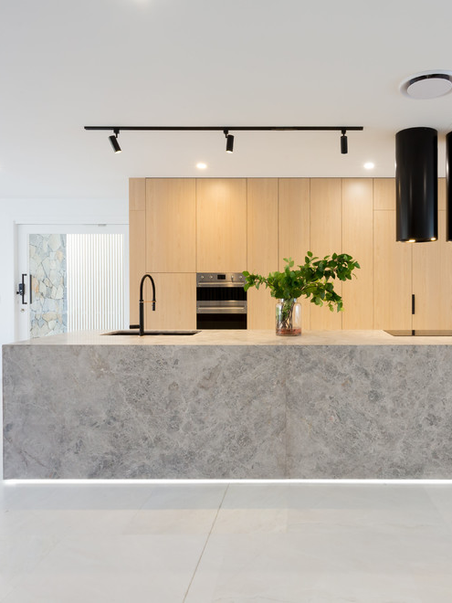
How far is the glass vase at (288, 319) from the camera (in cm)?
298.8
